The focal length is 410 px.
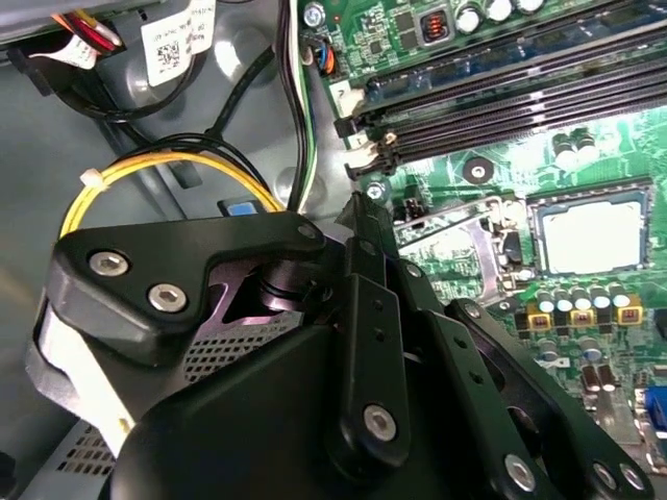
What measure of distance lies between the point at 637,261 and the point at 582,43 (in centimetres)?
10.2

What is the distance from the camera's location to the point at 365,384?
7.0cm

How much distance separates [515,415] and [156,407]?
0.086 m

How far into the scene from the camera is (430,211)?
0.183 meters

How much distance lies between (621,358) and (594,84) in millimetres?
145

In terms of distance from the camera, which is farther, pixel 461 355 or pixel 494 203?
pixel 494 203

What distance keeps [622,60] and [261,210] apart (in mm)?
162

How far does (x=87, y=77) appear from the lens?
18.5 centimetres

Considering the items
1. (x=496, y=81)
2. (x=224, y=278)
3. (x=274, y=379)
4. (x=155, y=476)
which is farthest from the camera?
(x=496, y=81)

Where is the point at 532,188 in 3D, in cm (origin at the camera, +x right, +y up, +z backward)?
(8.0, 2.4, -16.5)

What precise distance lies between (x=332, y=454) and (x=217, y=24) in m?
0.167

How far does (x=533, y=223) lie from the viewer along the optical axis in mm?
169

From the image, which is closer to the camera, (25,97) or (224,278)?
(224,278)

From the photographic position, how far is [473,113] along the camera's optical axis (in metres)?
0.148

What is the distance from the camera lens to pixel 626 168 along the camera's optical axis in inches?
5.93

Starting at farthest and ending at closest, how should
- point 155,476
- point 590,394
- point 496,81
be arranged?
point 590,394
point 496,81
point 155,476

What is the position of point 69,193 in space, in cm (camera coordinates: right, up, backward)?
(-11.6, 2.3, -18.0)

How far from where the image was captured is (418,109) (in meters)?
0.156

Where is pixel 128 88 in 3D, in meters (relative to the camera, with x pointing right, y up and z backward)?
(-0.096, 0.075, -0.194)

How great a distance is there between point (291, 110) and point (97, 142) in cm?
9.7

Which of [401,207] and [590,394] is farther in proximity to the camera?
[590,394]

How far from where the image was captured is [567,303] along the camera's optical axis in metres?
0.185

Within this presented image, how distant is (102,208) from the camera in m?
0.191
